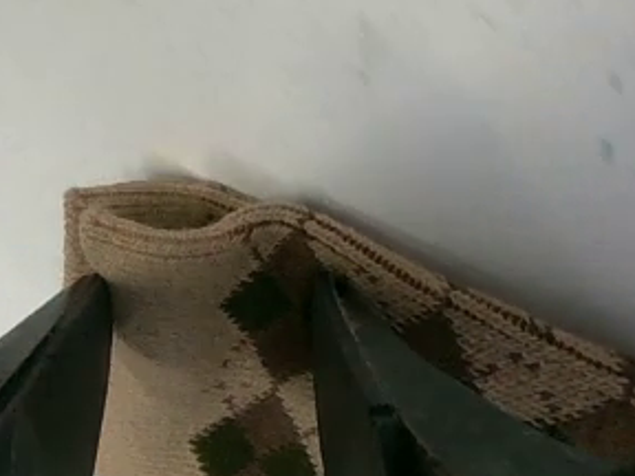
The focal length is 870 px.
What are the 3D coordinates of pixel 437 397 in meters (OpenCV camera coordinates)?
(0.012, 0.017, 0.094)

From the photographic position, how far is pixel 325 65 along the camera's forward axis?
12.6 centimetres

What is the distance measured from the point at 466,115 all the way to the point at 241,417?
0.07 m

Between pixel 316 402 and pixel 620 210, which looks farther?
pixel 316 402

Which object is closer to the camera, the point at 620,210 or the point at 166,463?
the point at 620,210

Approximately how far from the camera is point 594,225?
123 millimetres

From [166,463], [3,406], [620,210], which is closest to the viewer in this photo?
[3,406]

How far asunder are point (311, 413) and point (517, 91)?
72mm

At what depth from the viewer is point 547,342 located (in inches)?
5.15

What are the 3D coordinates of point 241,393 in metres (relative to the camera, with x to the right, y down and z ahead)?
(-0.014, 0.028, 0.157)

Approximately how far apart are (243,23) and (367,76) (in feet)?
0.07

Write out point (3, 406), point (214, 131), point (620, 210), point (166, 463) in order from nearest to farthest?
1. point (3, 406)
2. point (620, 210)
3. point (214, 131)
4. point (166, 463)

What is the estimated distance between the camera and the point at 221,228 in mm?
138

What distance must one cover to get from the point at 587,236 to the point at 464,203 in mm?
18

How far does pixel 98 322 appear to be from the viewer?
0.445 feet

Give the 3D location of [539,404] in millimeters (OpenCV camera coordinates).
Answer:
(33, 25, 136)

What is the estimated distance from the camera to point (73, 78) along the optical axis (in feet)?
0.50

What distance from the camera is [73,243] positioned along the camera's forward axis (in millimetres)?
146

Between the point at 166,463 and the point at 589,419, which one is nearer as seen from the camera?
the point at 589,419

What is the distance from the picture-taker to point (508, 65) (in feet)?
0.37

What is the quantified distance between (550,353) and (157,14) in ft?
0.26

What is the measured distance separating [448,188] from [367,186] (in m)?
0.01

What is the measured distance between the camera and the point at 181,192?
0.484 ft
